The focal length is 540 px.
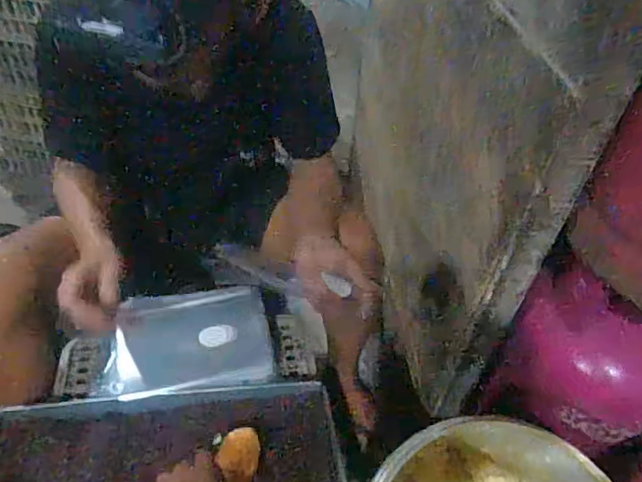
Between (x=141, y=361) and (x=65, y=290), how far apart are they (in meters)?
0.238

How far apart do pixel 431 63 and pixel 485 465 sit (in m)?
0.647

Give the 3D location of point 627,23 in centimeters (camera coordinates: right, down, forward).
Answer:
(26.4, -18.7, 46.3)

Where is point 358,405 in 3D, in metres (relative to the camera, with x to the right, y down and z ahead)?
(0.072, 0.313, 1.026)

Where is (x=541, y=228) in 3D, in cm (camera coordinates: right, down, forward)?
(24.6, -1.4, 60.1)

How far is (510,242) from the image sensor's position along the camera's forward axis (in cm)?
62.5

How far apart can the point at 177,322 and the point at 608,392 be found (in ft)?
2.031

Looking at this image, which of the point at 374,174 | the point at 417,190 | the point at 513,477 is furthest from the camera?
the point at 374,174

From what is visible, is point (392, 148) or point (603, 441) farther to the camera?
point (392, 148)

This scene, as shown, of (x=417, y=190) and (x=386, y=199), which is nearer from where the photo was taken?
(x=417, y=190)

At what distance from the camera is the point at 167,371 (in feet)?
2.652

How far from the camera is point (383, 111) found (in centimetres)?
116.7

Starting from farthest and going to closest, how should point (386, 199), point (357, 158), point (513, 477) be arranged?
point (357, 158), point (386, 199), point (513, 477)

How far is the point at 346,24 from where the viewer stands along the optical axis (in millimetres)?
1442

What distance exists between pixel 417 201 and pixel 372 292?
0.213 meters

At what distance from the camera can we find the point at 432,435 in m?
0.604

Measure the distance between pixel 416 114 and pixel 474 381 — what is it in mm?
460

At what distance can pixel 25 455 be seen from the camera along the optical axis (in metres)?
0.716

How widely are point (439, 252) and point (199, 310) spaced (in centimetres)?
38.2

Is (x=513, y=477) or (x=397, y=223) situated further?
(x=397, y=223)

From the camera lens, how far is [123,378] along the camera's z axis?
79.0 centimetres

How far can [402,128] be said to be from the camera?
1029 millimetres

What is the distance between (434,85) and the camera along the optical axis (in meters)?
0.853
